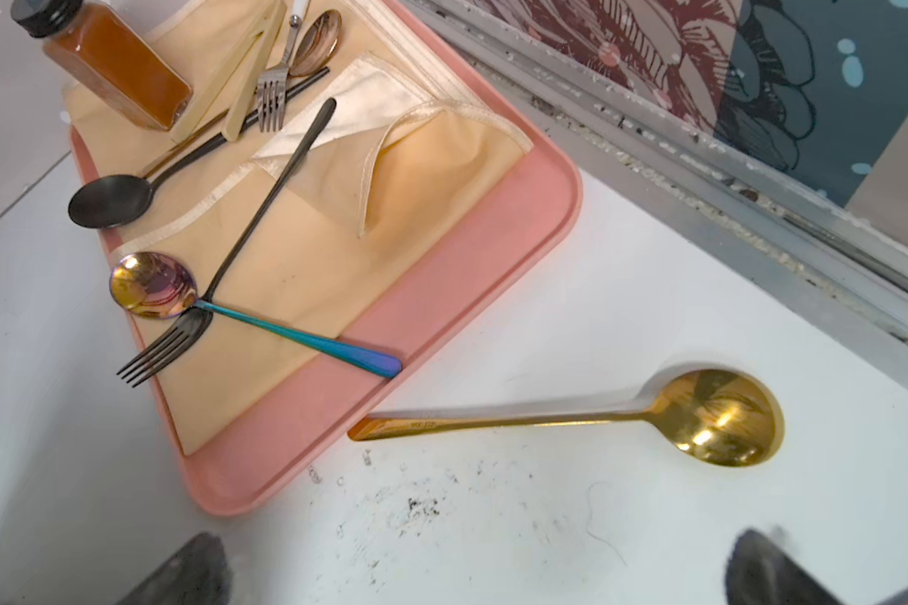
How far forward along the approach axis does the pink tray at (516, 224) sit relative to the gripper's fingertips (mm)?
210mm.

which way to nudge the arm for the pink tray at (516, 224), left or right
Right.

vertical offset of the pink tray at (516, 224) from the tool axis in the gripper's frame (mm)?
21mm down.

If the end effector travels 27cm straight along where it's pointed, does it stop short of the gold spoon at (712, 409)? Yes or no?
No.

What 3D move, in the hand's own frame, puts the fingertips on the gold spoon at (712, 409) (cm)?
10.8cm to the right, 6.6cm down, 11.5cm forward.

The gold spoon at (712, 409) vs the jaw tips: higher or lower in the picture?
Higher.

